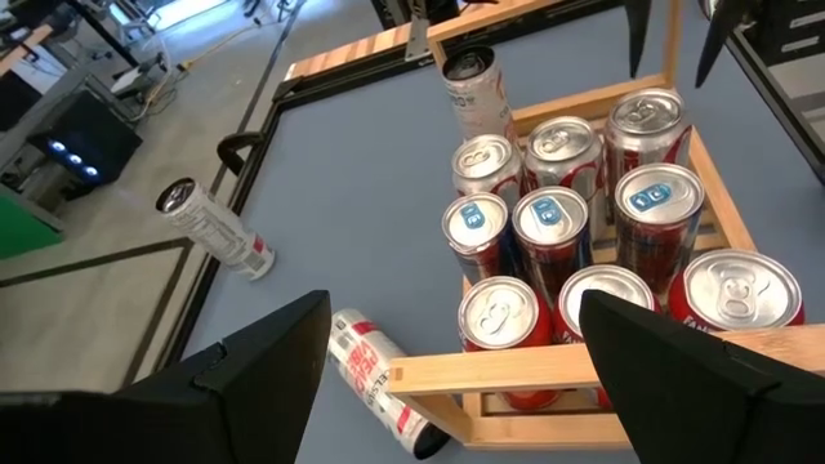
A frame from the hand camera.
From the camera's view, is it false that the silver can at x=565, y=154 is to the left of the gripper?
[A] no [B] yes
B
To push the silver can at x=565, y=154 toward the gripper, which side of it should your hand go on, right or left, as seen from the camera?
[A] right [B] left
A
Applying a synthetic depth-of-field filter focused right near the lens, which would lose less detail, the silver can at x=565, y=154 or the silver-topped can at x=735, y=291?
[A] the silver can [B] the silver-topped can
B
